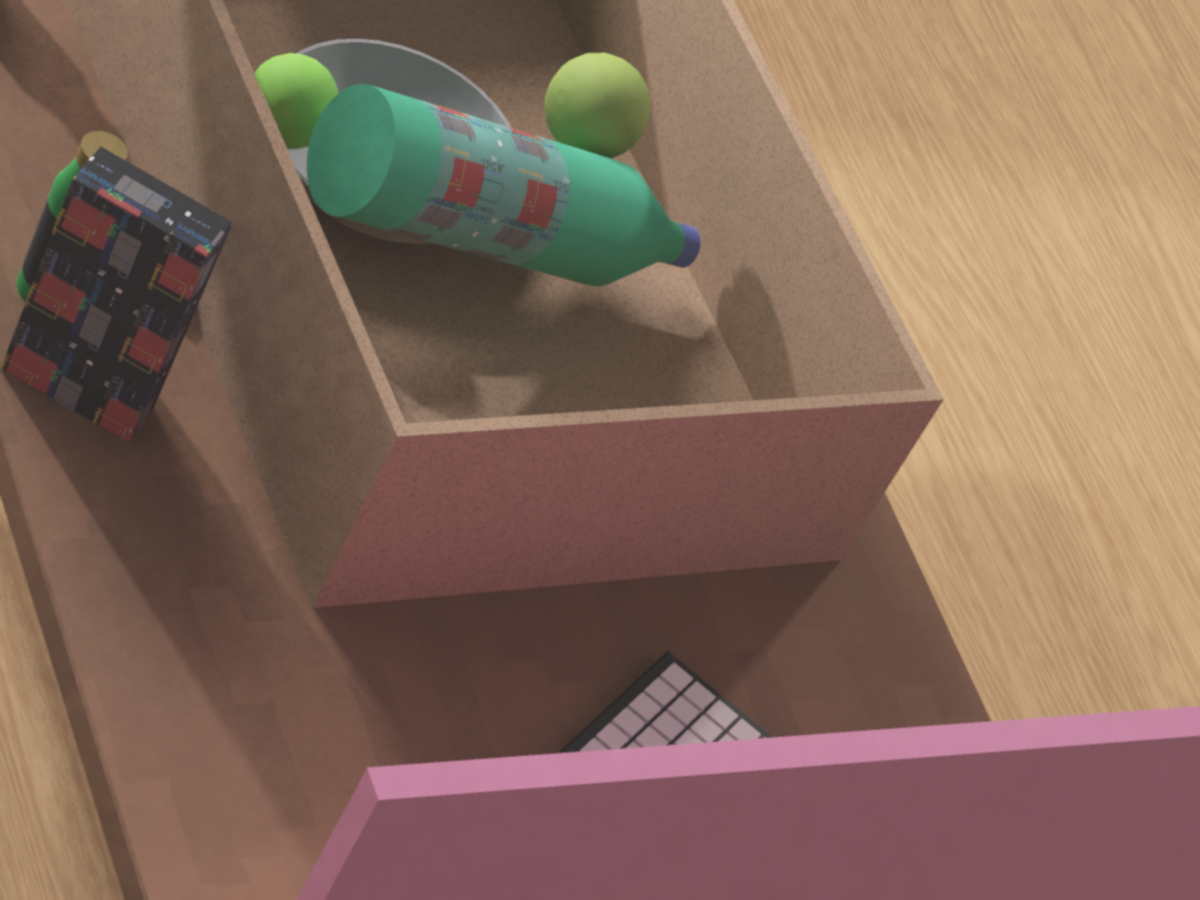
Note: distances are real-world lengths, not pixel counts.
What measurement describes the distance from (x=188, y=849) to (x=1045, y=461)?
170.0 cm

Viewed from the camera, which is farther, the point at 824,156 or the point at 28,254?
the point at 824,156

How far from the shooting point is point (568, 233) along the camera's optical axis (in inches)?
105.58

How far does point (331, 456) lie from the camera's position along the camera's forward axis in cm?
248.7

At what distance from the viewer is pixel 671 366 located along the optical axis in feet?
9.132

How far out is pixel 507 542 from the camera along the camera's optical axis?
8.362 feet

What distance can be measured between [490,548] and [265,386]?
0.179m

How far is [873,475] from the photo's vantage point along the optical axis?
2.650 m

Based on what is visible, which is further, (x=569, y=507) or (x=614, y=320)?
(x=614, y=320)

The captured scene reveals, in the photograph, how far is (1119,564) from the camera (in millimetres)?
3851

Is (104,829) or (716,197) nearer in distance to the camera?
(104,829)

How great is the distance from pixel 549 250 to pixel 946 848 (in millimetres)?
593

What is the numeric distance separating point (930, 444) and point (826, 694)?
1.252 m

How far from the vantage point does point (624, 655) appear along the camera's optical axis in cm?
259.4

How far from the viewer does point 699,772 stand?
211.3cm

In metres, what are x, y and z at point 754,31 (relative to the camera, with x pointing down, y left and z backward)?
(-0.438, -0.162, -4.183)

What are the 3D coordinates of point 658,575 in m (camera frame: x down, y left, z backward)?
(0.083, -0.039, -2.650)
